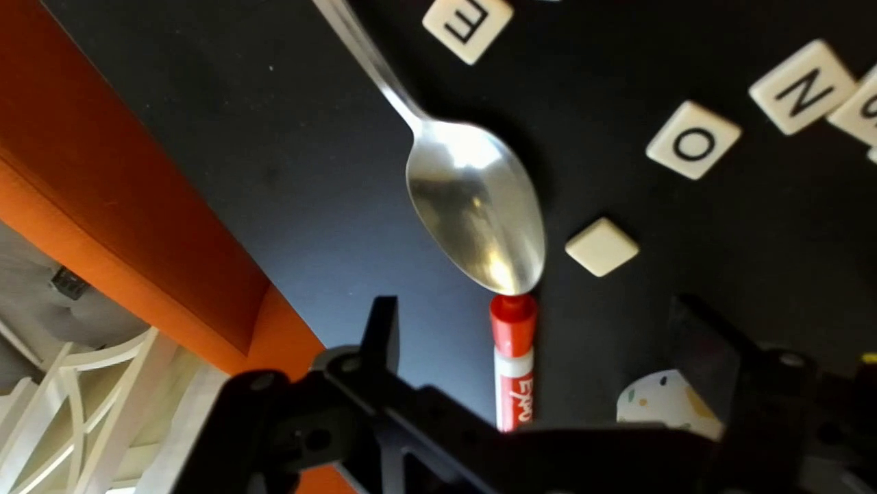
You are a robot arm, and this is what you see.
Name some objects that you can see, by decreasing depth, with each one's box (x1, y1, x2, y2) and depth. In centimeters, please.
1. white wooden chair: [0, 328, 177, 494], 94.2 cm
2. white speckled object: [617, 369, 723, 440], 21.1 cm
3. red and white marker: [490, 294, 537, 432], 19.6 cm
4. white letter tile: [565, 217, 639, 277], 18.1 cm
5. silver metal spoon: [314, 0, 546, 295], 16.7 cm
6. white letter tile: [646, 101, 741, 180], 15.0 cm
7. white letter tile: [750, 40, 856, 135], 13.5 cm

